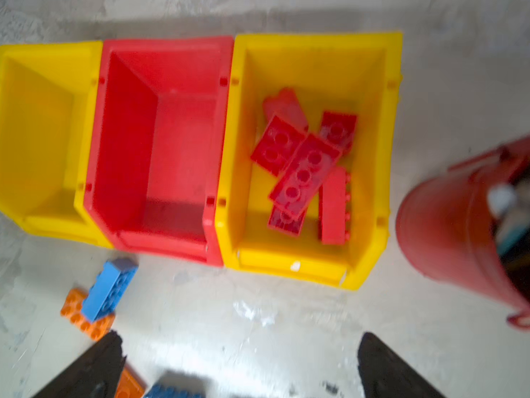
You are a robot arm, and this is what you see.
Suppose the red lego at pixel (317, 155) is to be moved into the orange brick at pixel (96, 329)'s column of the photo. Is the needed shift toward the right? no
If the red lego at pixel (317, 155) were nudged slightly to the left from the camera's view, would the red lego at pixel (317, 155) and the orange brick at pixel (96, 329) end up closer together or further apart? closer together
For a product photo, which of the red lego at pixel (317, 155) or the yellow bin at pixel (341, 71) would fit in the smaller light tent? the red lego
